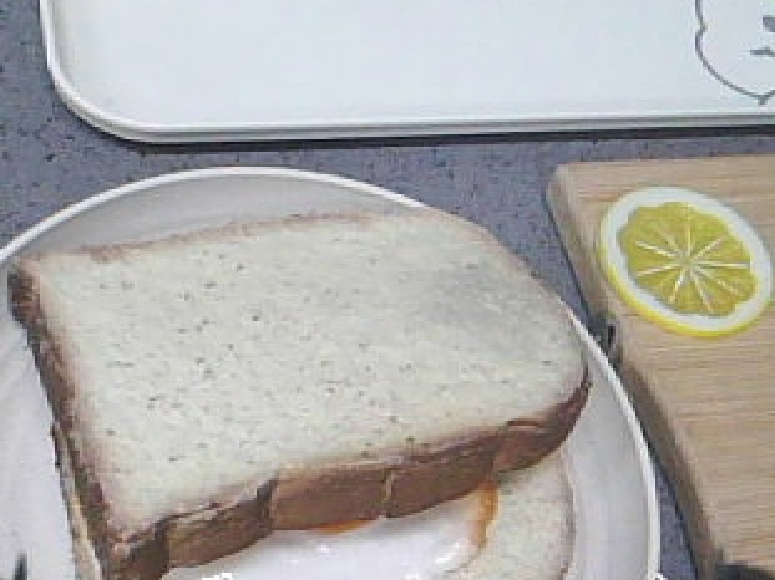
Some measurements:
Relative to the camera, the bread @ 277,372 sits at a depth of 0.303 m.
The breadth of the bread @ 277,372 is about 0.138 m.
